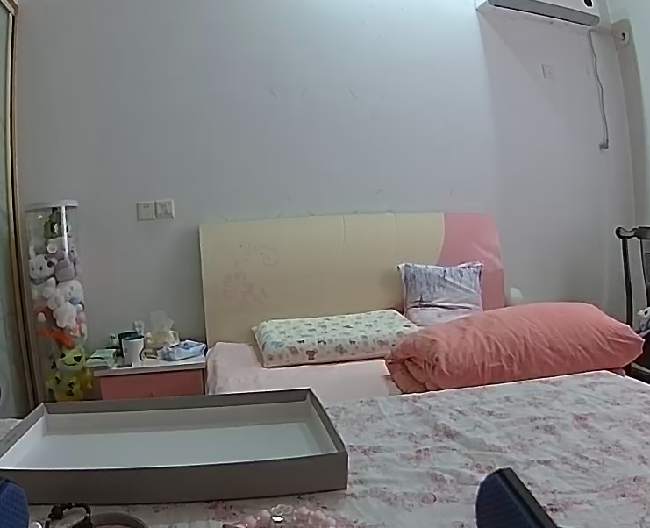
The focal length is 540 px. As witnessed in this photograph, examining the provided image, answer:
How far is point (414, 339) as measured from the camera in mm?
1626

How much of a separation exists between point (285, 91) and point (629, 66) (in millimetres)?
2222

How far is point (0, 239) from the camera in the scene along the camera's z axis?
2.06 metres

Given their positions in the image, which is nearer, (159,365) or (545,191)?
(159,365)

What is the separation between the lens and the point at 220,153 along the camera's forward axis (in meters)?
2.48

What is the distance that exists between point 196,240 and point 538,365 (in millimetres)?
1643

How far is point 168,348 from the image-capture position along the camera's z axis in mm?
2196

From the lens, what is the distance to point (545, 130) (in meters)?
2.86

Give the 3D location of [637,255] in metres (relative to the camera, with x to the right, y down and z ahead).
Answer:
(1.668, -0.086, 2.540)

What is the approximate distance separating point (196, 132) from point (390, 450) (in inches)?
87.12

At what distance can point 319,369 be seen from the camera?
1964mm

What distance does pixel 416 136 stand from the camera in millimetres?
2685

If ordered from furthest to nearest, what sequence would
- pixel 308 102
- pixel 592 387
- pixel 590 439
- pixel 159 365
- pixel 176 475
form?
pixel 308 102
pixel 159 365
pixel 592 387
pixel 590 439
pixel 176 475

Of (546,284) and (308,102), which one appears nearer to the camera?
(308,102)

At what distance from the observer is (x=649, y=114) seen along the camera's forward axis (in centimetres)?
281.2

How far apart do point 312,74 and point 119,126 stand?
96.5cm

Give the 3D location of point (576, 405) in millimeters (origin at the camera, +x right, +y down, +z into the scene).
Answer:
(315, 164, 600)

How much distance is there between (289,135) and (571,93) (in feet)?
5.71

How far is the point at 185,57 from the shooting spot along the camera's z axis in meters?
2.44

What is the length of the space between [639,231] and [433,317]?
123.1 centimetres

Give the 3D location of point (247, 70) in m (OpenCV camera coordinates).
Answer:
(-0.351, -0.946, 2.502)

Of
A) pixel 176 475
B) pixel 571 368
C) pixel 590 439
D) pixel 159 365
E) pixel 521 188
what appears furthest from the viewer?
pixel 521 188

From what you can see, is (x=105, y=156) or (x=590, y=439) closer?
(x=590, y=439)
